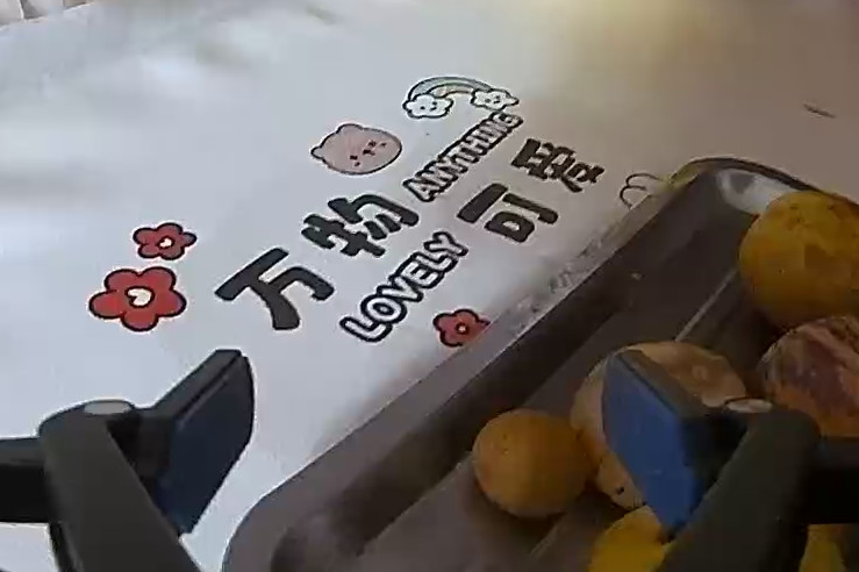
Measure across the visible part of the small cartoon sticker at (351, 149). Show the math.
Real size ≈ 3.3 cm
Endpoints: (320, 141), (395, 160)
Apparent size = √((395 - 320)² + (160 - 141)²) = 77 px
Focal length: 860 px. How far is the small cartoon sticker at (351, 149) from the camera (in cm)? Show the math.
Distance = focal length · real size / apparent size = 860 · 3.3 / 77 = 36.9 cm
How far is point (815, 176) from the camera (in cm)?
39.4
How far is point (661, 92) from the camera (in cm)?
44.8
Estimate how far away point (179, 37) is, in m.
0.427
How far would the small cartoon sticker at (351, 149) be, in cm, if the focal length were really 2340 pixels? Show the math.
Distance = focal length · real size / apparent size = 2340 · 3.3 / 77 = 100.3 cm
